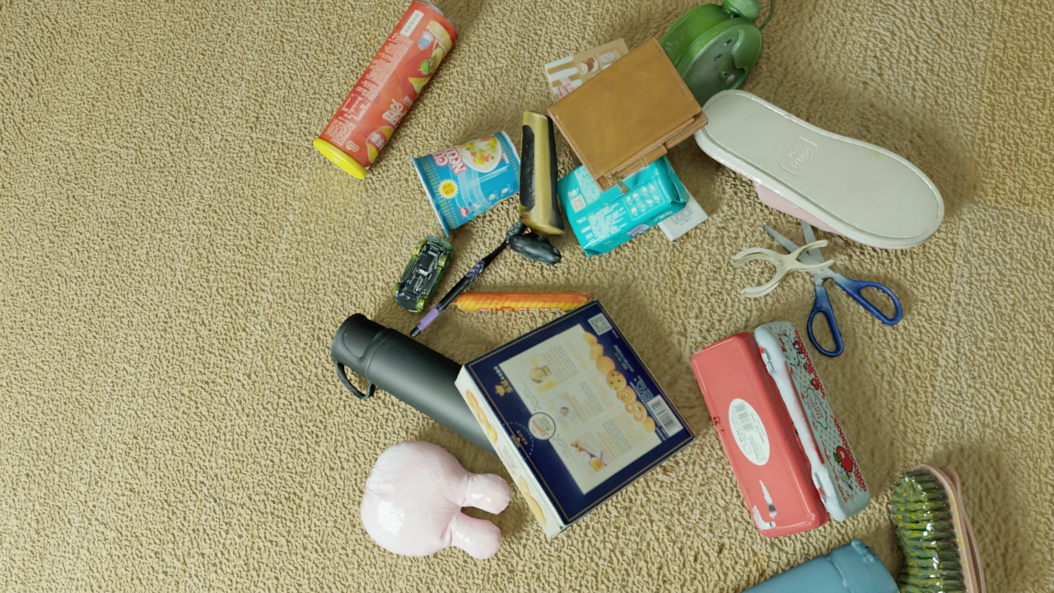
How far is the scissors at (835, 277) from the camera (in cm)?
80.3
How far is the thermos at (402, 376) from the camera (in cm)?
82.6
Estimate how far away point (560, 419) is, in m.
0.73
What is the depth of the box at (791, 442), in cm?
76.7
